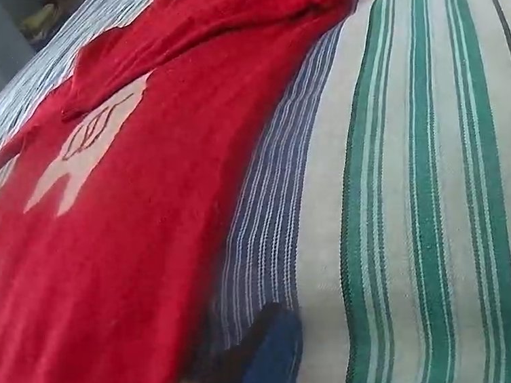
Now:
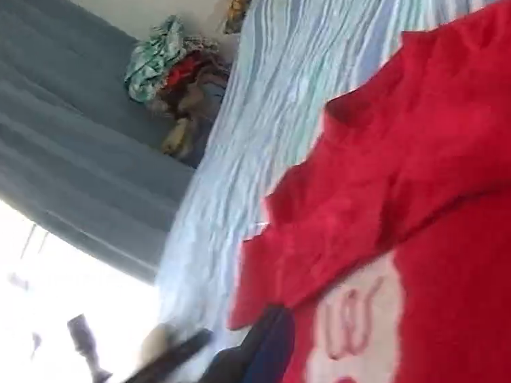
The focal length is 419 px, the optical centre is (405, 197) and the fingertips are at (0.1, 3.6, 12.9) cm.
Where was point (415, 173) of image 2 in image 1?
[198, 14]
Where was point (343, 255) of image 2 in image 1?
[113, 82]
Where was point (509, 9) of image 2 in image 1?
out of view
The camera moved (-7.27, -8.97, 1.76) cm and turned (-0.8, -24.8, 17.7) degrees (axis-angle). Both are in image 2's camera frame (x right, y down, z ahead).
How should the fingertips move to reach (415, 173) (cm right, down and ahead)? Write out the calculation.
Match in image 1: (198, 14)
Lens distortion: too large to triangulate
Estimated depth: about 29.5 cm
Right of the camera = (x - centre x) * depth / focal length = (415 - 405) * 29.5 / 419 = 0.7 cm
Down from the camera = (y - centre y) * depth / focal length = (173 - 197) * 29.5 / 419 = -1.7 cm
Offset = (right, down, depth) - fingertips = (0.7, -1.7, 29.5) - (0.1, 3.6, 12.9) = (0.6, -5.3, 16.6) cm
If I closed now, would that point be between the fingertips? no
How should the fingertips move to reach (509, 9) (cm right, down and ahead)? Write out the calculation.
Match in image 1: out of view, so can't triangulate
Estimated depth: about 29.4 cm
Right of the camera: about 8.0 cm
Down from the camera: about -14.7 cm
Offset = (right, down, depth) - fingertips = (8.0, -14.7, 29.4) - (0.1, 3.6, 12.9) = (7.9, -18.3, 16.5) cm
If I closed now, would that point be between the fingertips? no
